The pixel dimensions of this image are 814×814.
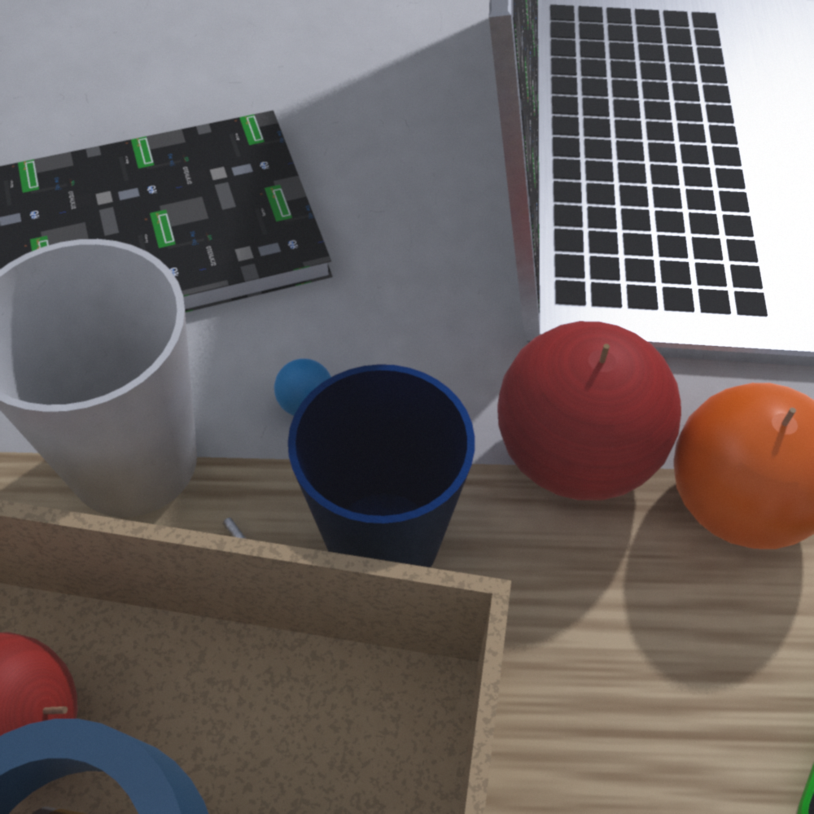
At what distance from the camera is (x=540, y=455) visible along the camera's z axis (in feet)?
1.387

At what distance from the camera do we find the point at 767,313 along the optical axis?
0.516 metres

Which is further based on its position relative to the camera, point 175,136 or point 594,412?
point 175,136

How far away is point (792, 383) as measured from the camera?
1.663 ft

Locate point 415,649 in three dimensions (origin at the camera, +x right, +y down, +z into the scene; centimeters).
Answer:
(0.4, 10.3, 41.8)

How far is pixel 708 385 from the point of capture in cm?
50.6

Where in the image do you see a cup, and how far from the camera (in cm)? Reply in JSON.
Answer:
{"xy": [90, 350], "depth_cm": 45.1}

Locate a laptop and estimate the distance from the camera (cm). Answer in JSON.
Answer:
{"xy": [663, 170], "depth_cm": 57.6}

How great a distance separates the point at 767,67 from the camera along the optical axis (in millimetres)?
632

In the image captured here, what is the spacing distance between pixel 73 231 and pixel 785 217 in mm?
399

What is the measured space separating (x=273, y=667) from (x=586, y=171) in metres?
0.336

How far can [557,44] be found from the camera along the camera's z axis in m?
0.641

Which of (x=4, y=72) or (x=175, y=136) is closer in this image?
(x=175, y=136)

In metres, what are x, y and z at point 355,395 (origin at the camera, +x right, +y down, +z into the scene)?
(-0.021, -0.005, 0.407)

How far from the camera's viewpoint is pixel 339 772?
1.286 feet

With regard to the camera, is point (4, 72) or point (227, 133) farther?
point (4, 72)

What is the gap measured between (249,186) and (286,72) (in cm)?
12.2

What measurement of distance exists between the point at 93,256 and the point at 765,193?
0.377 m

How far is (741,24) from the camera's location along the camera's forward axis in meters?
0.657
